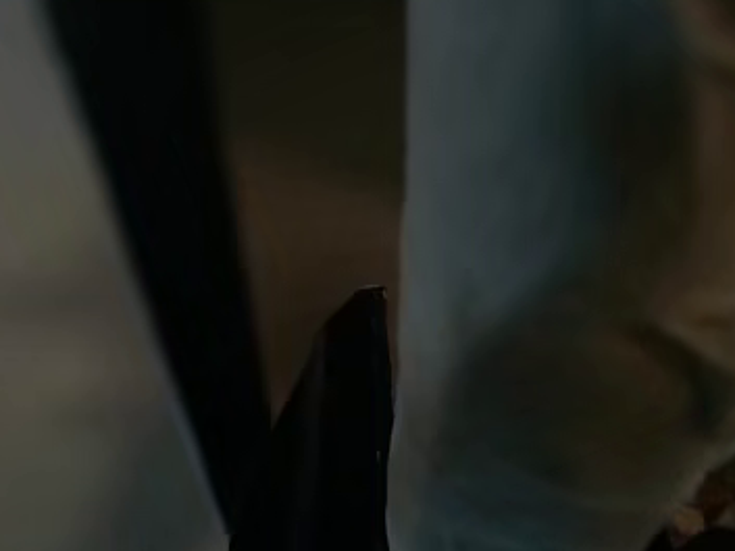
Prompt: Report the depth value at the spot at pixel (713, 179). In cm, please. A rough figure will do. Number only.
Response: 5

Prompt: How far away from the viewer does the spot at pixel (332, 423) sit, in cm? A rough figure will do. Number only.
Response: 8

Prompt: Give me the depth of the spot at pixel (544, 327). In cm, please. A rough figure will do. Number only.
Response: 5

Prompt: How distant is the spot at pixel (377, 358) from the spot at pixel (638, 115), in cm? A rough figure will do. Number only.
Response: 5

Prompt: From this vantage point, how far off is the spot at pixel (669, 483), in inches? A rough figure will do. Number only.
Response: 2

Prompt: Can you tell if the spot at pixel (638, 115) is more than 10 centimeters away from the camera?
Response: no

